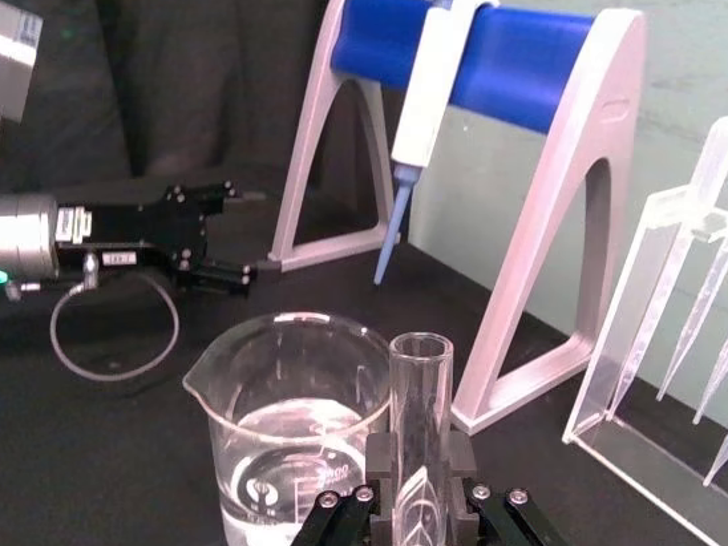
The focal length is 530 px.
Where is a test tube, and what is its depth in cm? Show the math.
Pixel: (427, 435)
Edges: (397, 443), (447, 443)
Apparent size = 447 - 397 = 50 px
Physical size: about 1.3 cm
Distance from the camera = focal length * physical size / apparent size = 530 * 1.3 / 50 = 13.8 cm
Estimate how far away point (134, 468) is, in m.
0.332
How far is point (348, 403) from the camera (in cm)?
29.9
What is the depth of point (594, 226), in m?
0.373
